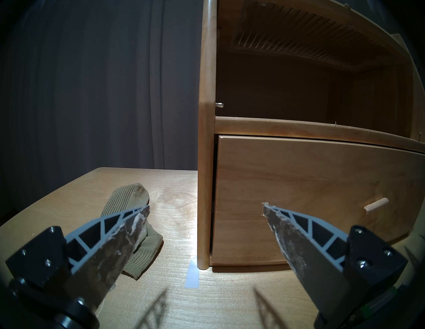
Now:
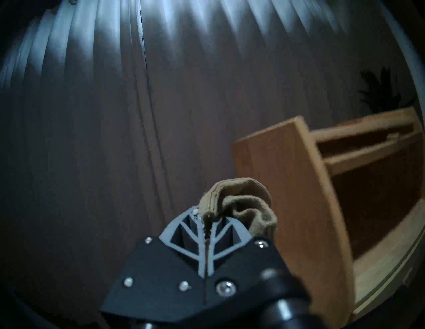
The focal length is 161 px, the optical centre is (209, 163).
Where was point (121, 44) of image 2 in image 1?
out of view
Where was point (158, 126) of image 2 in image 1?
[164, 41]
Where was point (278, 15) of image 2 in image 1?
out of view
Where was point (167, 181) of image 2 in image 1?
[162, 97]
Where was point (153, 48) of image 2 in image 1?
out of view
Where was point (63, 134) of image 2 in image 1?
[78, 41]
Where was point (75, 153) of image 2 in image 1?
[85, 58]
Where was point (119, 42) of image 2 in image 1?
out of view
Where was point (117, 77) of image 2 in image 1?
out of view
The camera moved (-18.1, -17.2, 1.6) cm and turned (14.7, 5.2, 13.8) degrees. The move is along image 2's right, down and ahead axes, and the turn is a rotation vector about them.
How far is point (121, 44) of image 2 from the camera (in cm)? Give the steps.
Same point in image 1: out of view, so can't triangulate
Depth by eye ≈ 92.9 cm
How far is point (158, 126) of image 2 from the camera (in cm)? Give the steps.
Same point in image 1: (164, 41)
Lens distortion: too large to triangulate
Depth by eye ≈ 96.2 cm
